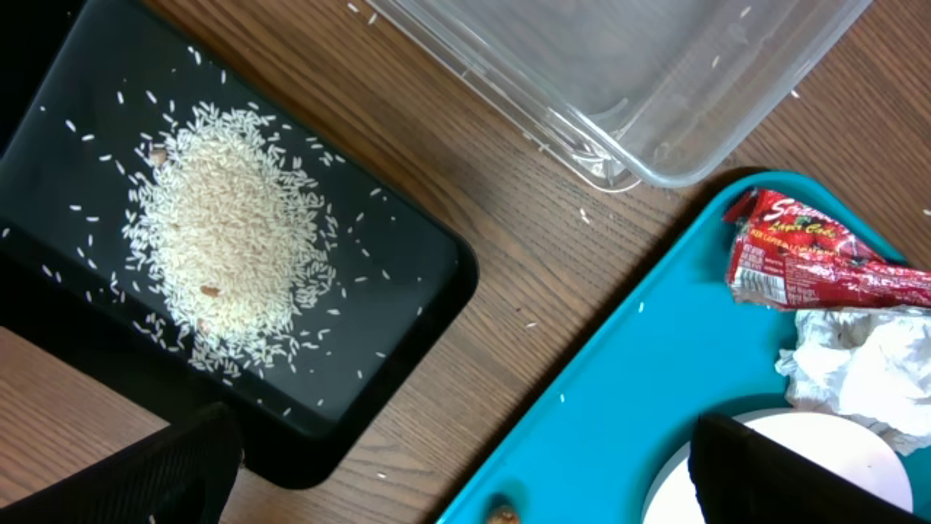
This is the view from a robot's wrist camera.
To reach the shallow black rectangular tray @ (x=124, y=56), does the teal tray @ (x=674, y=363) need to go left or right, judging by the image? left
What camera-frame translation would place the red snack wrapper @ (x=803, y=267) exactly where the teal tray @ (x=674, y=363) is (left/right, up/down, forward/back)? (Unit: centimeters) Use signs: + is right and down and forward. -6.3, 6.4, 3.3
Picture-wise, does getting the teal tray @ (x=674, y=363) to the shallow black rectangular tray @ (x=124, y=56) require moving it down or up? up
Would the fingertips move past the shallow black rectangular tray @ (x=124, y=56) with the gripper advancing 30 cm? Yes
